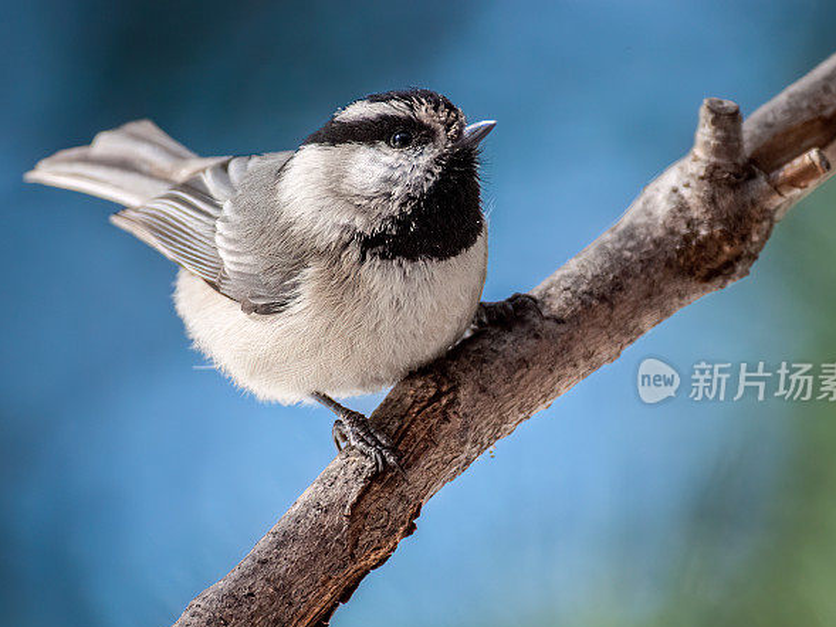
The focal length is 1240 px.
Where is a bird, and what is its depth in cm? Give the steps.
Position in the image: (314, 246)
Endpoints: (24, 178), (523, 297)
Size in the image = √((523 − 24)² + (297 − 178)²) = 513 px
True size ≈ 8.6 cm
Distance = focal length × true size / size in the image = 1240 × 8.6 / 513 = 20.8 cm
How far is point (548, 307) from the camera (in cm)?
22.2
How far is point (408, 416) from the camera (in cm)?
21.1
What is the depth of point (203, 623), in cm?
19.7
